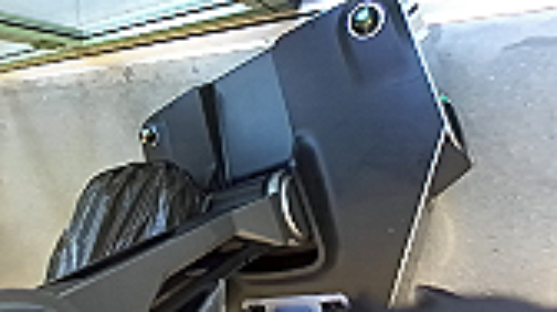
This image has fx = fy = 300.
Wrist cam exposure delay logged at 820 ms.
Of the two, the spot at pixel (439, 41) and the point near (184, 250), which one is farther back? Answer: The spot at pixel (439, 41)
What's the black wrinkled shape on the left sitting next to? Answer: It's next to a big dark panel with angled edges.
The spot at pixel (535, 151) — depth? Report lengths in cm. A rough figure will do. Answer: 61 cm
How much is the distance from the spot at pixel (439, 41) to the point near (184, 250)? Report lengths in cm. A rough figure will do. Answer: 68 cm
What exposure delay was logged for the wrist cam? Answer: 820 ms
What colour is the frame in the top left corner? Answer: The frame looks greenish.
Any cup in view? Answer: No, no cup
